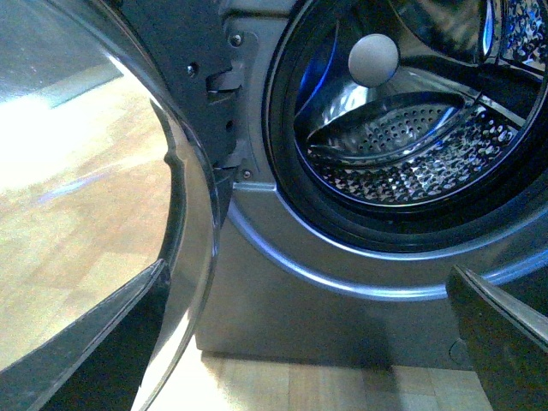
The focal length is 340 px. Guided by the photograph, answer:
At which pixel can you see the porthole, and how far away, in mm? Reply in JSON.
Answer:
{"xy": [412, 110], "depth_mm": 803}

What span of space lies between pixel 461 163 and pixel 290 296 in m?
0.454

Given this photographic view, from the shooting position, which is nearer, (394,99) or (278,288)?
(278,288)

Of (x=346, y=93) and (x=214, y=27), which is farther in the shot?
(x=346, y=93)

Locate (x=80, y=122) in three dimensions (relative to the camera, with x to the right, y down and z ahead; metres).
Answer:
(-0.109, -0.050, 0.192)

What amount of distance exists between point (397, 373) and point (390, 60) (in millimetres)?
634

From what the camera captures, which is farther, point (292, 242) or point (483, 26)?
point (483, 26)

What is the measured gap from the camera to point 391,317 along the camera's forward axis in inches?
21.39

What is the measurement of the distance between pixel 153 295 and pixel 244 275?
43.0cm

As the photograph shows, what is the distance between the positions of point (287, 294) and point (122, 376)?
46.6 centimetres

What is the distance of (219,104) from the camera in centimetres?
31.9

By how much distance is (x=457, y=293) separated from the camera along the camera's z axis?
93 millimetres

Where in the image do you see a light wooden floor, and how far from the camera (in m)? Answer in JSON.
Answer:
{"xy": [325, 384], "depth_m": 0.611}

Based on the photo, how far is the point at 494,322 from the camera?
0.259 ft

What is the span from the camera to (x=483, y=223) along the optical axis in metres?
0.458

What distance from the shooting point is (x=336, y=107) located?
2.623 feet

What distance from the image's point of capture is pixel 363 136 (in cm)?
81.6

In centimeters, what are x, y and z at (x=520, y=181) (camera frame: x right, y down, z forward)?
(31.8, -3.8, 43.6)

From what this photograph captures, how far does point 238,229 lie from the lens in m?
0.455
